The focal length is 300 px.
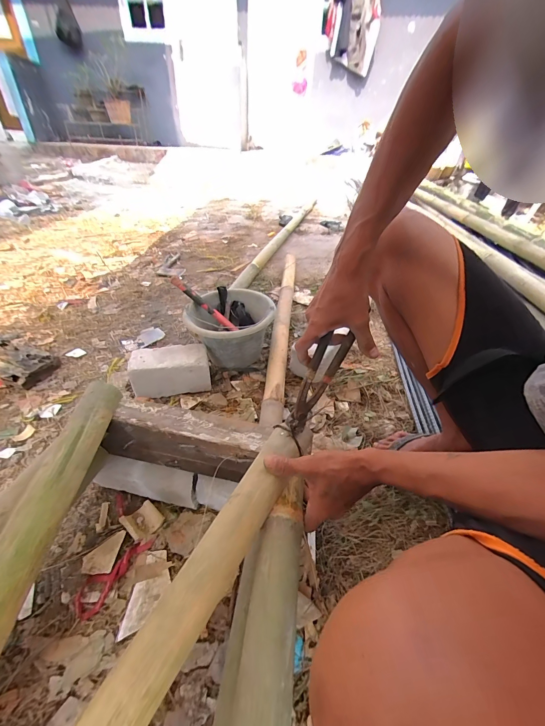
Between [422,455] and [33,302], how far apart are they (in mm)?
1515

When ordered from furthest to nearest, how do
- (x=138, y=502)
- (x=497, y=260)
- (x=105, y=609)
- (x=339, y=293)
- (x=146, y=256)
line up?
1. (x=146, y=256)
2. (x=497, y=260)
3. (x=138, y=502)
4. (x=105, y=609)
5. (x=339, y=293)

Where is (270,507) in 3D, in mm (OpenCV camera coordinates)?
(-3, 193, 399)

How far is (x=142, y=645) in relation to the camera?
0.28 m

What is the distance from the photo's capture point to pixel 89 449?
42.9 cm

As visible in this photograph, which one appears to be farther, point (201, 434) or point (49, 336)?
point (49, 336)

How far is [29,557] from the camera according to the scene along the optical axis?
1.032 ft

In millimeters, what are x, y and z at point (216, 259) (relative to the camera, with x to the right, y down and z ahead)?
(-297, -553, 1588)

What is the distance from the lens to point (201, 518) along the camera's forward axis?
54.8 cm

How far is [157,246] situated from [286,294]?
112.4 cm

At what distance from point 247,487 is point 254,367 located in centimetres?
54.4

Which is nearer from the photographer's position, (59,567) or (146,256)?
(59,567)

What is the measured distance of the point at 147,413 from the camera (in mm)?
509

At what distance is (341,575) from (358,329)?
1.308 feet

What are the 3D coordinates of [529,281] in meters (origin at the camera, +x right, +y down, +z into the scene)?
(0.954, -0.302, 1.108)

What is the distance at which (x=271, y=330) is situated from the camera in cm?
102.4

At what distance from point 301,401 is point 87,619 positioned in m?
0.46

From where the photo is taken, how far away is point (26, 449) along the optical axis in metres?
0.68

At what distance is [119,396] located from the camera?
1.725ft

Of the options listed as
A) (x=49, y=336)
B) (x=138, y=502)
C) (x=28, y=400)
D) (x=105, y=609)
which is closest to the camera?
(x=105, y=609)

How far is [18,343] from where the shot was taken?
963mm

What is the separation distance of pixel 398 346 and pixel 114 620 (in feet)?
2.04

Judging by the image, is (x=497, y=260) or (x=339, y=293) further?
(x=497, y=260)
